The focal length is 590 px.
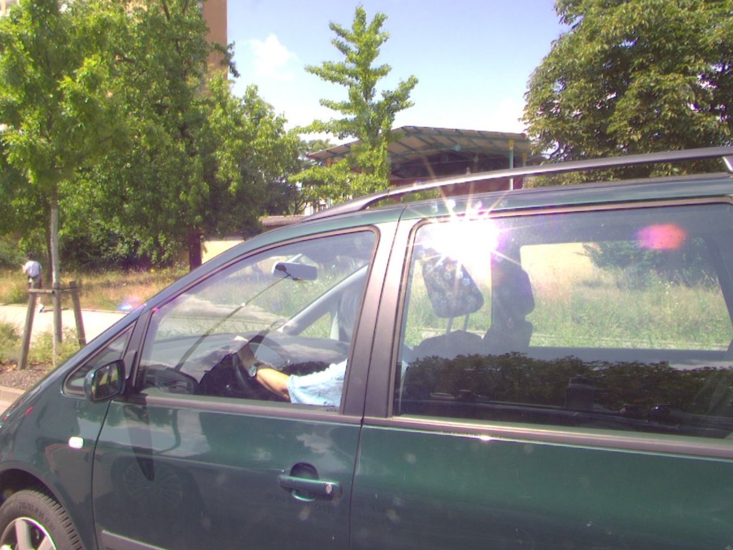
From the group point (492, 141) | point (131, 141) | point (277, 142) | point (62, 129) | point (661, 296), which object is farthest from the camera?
point (492, 141)

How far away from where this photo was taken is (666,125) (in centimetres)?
1278

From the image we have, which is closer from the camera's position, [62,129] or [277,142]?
[62,129]

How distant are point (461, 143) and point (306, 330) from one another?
45.6m

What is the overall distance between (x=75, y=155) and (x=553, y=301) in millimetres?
7867

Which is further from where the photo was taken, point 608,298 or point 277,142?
point 277,142

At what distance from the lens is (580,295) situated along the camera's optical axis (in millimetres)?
1436

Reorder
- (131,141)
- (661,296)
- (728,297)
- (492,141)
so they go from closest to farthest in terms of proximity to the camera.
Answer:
1. (661,296)
2. (728,297)
3. (131,141)
4. (492,141)

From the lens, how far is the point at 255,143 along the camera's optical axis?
1666 centimetres

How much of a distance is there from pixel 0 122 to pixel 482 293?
7.32 metres

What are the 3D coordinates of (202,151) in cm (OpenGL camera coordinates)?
(-555, 400, -1934)

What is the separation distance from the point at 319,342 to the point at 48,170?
18.8 feet

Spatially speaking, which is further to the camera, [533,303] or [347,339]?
[347,339]

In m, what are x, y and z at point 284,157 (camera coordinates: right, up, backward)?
(-2.50, 3.40, -17.54)

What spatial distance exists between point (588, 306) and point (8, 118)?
737 cm

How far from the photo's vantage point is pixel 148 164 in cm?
1867

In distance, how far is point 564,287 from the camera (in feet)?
4.86

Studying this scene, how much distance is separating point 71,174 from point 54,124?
27.1 inches

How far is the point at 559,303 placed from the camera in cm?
149

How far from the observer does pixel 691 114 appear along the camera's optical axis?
1216cm

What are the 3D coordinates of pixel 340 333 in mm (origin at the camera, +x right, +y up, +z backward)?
(-155, -326, -3428)

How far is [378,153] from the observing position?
16645 mm

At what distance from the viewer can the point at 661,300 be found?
1390 millimetres
